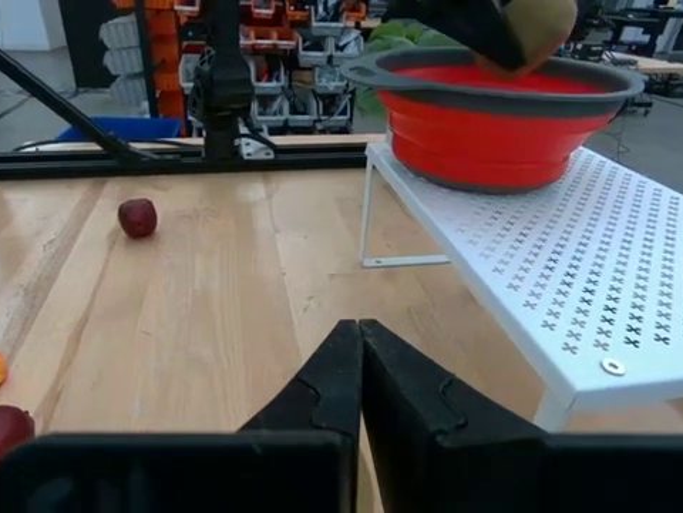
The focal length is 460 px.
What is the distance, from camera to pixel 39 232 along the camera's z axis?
20.90 inches

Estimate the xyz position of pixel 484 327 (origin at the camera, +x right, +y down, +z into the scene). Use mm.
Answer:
(133, 66, 438)

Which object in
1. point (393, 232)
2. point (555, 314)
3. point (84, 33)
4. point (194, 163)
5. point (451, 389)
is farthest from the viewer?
point (84, 33)

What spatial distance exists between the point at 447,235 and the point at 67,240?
45.4 cm

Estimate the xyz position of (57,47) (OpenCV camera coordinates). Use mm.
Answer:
(-3245, -2385, 4985)

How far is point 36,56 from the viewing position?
481.0cm

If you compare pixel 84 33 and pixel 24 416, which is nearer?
pixel 24 416

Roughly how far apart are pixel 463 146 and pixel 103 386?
1.057ft

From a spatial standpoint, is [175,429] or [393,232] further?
[393,232]

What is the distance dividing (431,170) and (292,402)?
12.16 inches

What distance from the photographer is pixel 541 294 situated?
9.66 inches

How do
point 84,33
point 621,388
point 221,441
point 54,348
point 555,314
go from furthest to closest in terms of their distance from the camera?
point 84,33, point 54,348, point 555,314, point 621,388, point 221,441

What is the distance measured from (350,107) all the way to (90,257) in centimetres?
208.2

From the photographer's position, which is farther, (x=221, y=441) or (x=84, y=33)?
(x=84, y=33)

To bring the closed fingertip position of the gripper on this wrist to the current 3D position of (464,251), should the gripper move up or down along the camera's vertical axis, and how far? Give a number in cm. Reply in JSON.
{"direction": "up", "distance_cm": 2.2}

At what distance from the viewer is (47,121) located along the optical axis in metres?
3.388

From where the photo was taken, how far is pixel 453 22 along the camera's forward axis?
339 millimetres

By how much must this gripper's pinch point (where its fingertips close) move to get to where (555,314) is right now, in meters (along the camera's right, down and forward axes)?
(0.101, 0.009, 0.121)

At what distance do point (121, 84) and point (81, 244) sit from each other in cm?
252.3

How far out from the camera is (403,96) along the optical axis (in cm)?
31.6

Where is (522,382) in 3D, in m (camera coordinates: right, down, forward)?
(0.146, 0.102, 0.379)

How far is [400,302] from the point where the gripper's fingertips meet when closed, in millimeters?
359

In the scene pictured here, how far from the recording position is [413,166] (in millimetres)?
364

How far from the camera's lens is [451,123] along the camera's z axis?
310 millimetres

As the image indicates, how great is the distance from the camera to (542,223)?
0.321 m

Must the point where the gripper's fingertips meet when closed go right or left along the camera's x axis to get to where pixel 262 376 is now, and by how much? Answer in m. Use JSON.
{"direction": "left", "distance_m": 0.067}

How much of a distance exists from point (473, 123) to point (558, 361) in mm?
167
